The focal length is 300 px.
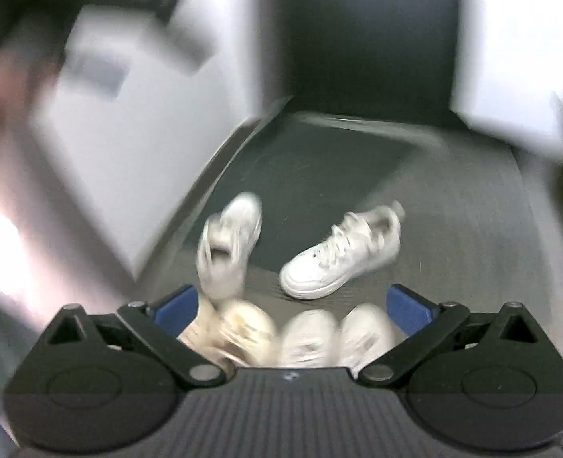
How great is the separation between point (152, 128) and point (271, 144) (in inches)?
18.56

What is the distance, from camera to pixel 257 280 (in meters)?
0.641

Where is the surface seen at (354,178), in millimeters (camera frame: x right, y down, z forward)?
(216, -149, 846)

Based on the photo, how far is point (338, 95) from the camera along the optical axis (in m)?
1.020

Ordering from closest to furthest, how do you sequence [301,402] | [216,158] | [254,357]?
[301,402] → [254,357] → [216,158]

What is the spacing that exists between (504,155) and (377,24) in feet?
2.256

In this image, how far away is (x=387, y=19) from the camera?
74.2 centimetres

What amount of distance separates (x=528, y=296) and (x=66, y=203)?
1019 mm

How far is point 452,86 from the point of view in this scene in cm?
81.2

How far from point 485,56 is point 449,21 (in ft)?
0.739

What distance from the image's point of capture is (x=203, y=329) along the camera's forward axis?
0.529 m

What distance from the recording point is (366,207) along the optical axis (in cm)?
76.7

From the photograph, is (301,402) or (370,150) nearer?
(301,402)

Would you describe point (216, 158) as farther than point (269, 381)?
Yes

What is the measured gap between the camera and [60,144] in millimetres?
368

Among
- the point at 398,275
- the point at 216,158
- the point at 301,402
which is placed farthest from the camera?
the point at 216,158

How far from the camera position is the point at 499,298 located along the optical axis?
553mm

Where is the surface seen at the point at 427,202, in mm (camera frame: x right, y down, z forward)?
(414, -73, 768)

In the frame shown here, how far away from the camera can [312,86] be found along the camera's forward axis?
103.1 cm

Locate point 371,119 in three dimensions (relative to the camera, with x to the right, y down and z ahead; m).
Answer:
(0.341, -0.418, 1.037)

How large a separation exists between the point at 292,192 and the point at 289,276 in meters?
0.299

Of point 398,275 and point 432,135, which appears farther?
point 432,135

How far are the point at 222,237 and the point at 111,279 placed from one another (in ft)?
0.867
